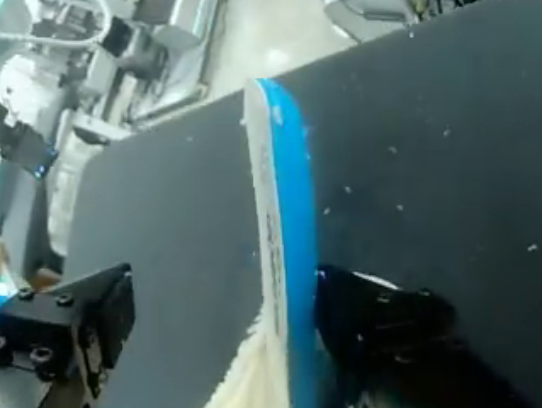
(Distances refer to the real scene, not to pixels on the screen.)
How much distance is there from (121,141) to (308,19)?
1.146 metres

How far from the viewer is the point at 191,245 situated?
0.992 feet

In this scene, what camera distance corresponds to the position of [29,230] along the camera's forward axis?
0.977 m

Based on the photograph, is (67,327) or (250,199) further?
(250,199)

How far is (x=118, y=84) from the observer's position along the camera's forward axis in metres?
2.729

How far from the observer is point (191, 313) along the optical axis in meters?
0.282

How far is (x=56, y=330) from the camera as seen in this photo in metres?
0.067

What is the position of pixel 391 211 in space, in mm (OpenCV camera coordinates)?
(64, 6, 185)

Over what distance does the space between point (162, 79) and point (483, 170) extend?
2119mm

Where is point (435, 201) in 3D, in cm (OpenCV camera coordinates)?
(8.3, 0.1, 16.8)

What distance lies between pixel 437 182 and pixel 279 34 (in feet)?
4.815

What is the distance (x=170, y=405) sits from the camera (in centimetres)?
27.3

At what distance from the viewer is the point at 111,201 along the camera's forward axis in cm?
45.7

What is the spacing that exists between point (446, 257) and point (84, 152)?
1.325 metres

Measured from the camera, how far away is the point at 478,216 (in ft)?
0.495

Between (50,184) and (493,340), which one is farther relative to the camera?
(50,184)

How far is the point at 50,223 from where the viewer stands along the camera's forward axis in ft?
3.385

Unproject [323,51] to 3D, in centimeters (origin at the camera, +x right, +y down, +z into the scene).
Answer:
(20.8, -55.4, 124.1)

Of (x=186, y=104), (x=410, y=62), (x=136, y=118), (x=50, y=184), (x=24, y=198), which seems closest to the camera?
(x=410, y=62)

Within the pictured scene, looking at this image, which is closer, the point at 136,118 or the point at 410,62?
the point at 410,62

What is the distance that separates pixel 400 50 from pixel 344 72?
4.3cm

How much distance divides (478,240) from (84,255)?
1.688ft

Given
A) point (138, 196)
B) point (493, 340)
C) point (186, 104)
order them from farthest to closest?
point (186, 104) → point (138, 196) → point (493, 340)
